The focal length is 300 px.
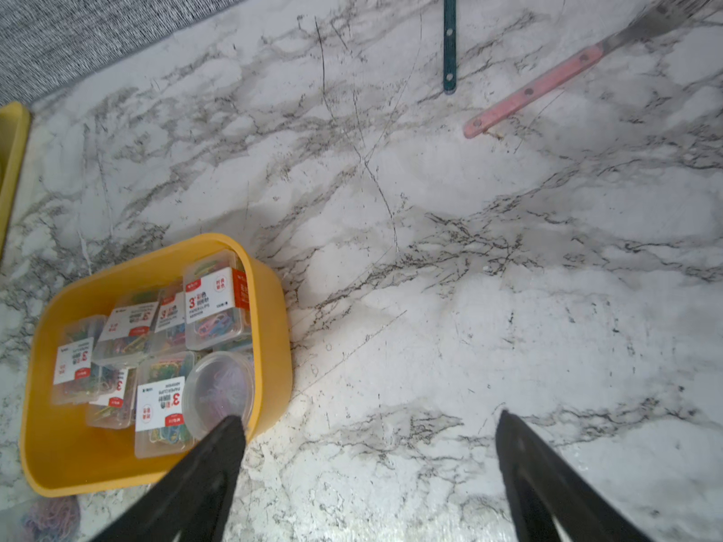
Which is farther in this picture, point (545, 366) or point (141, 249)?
point (141, 249)

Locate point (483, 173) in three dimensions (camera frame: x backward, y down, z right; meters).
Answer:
(-0.258, -0.080, 0.106)

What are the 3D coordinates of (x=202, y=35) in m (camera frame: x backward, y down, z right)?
(-0.424, -0.309, -0.222)

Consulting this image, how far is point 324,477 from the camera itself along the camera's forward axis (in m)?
0.251

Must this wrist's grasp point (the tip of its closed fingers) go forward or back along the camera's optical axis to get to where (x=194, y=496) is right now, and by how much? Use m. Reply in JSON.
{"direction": "back", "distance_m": 0.023}

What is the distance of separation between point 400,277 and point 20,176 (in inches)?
25.22

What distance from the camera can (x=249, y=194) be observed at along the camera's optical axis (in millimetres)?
336

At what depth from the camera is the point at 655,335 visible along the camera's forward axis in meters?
0.200

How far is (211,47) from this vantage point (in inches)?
16.22

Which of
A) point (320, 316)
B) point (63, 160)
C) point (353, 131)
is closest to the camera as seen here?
point (320, 316)

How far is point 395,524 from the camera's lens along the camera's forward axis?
228 millimetres

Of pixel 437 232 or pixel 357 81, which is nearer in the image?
pixel 437 232

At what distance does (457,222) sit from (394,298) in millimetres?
82

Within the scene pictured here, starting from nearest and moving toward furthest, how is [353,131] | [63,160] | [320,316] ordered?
[320,316] < [353,131] < [63,160]

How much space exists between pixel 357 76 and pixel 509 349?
293 millimetres

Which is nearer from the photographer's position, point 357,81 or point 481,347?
point 481,347

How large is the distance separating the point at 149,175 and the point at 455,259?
0.394m

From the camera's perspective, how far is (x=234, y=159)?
1.162 feet

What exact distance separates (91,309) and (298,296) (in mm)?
213

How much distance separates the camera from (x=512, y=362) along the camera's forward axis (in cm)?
22.4

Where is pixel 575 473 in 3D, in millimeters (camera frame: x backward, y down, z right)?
(-72, 45, 51)

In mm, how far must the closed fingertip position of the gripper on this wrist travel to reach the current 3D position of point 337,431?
177

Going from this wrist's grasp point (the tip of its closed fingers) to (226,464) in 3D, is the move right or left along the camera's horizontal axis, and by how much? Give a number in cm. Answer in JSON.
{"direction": "left", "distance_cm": 4.1}

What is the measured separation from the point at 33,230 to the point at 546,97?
67.1 centimetres

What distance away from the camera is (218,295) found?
0.252 m

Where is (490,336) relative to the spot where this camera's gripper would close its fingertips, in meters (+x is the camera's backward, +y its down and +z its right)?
(-0.135, -0.001, 0.096)

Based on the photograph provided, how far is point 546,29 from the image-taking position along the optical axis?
0.872 ft
